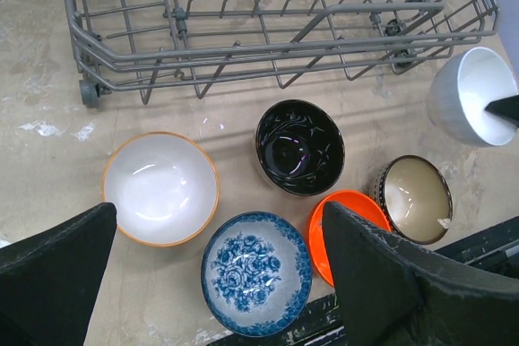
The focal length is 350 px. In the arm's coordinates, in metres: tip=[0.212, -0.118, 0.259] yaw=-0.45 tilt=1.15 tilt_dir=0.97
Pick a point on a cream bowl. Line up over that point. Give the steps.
Cream bowl: pixel (160, 181)
Where the gripper would land: (156, 236)
Error right in the picture ~ 0.003 m
Error up in the picture ~ 0.059 m
Picture right, in the arm's axes = (cos(yaw), sin(yaw)) = (cos(-0.45), sin(-0.45)) = (0.900, -0.435)
Picture up, in the arm's axes = (-sin(yaw), cos(yaw)) = (0.435, 0.900)
Move = error right * picture right + error up * picture up = 0.003 * (0.900, -0.435) + 0.059 * (0.435, 0.900) = (0.028, 0.052) m
Goal = tip + move = (0.212, -0.118) + (0.028, 0.052) = (0.240, -0.066) m
Distance to move = sqrt(0.028**2 + 0.052**2) = 0.059 m
Lined up to begin with (within 0.02 m)? 0.059 >= 0.02, so no
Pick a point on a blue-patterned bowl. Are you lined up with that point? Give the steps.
Blue-patterned bowl: pixel (255, 266)
Where the gripper would land: (156, 236)
Error right in the picture ~ 0.116 m
Error up in the picture ~ -0.028 m
Picture right, in the arm's axes = (cos(yaw), sin(yaw)) = (cos(-0.45), sin(-0.45)) = (0.900, -0.435)
Picture up, in the arm's axes = (-sin(yaw), cos(yaw)) = (0.435, 0.900)
Move = error right * picture right + error up * picture up = 0.116 * (0.900, -0.435) + (-0.028) * (0.435, 0.900) = (0.092, -0.076) m
Goal = tip + move = (0.212, -0.118) + (0.092, -0.076) = (0.304, -0.194) m
Distance to move = sqrt(0.092**2 + (-0.076)**2) = 0.119 m
Lined up (within 0.02 m)? 0.119 >= 0.02, so no
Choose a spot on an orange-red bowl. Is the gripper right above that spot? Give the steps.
Orange-red bowl: pixel (355, 201)
Where the gripper would land: (156, 236)
Error right in the picture ~ 0.229 m
Error up in the picture ~ 0.045 m
Picture right, in the arm's axes = (cos(yaw), sin(yaw)) = (cos(-0.45), sin(-0.45)) = (0.900, -0.435)
Picture up, in the arm's axes = (-sin(yaw), cos(yaw)) = (0.435, 0.900)
Move = error right * picture right + error up * picture up = 0.229 * (0.900, -0.435) + 0.045 * (0.435, 0.900) = (0.226, -0.059) m
Goal = tip + move = (0.212, -0.118) + (0.226, -0.059) = (0.438, -0.177) m
Distance to move = sqrt(0.226**2 + (-0.059)**2) = 0.234 m
Lined up (within 0.02 m)? 0.234 >= 0.02, so no
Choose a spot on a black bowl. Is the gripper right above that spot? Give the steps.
Black bowl: pixel (299, 143)
Where the gripper would land: (156, 236)
Error right in the picture ~ 0.172 m
Error up in the picture ~ 0.119 m
Picture right, in the arm's axes = (cos(yaw), sin(yaw)) = (cos(-0.45), sin(-0.45)) = (0.900, -0.435)
Picture up, in the arm's axes = (-sin(yaw), cos(yaw)) = (0.435, 0.900)
Move = error right * picture right + error up * picture up = 0.172 * (0.900, -0.435) + 0.119 * (0.435, 0.900) = (0.207, 0.032) m
Goal = tip + move = (0.212, -0.118) + (0.207, 0.032) = (0.419, -0.086) m
Distance to move = sqrt(0.207**2 + 0.032**2) = 0.209 m
Lined up (within 0.02 m)? 0.209 >= 0.02, so no
